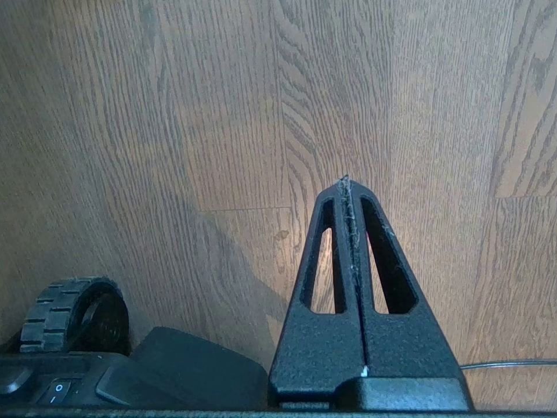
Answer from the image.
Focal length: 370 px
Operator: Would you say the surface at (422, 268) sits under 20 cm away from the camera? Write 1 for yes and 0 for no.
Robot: 0
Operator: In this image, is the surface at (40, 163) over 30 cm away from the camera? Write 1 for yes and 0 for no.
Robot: 1
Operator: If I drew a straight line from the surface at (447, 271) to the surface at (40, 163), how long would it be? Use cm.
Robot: Somewhere around 53.9 cm.
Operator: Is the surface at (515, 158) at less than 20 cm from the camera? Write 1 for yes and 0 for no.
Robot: 0
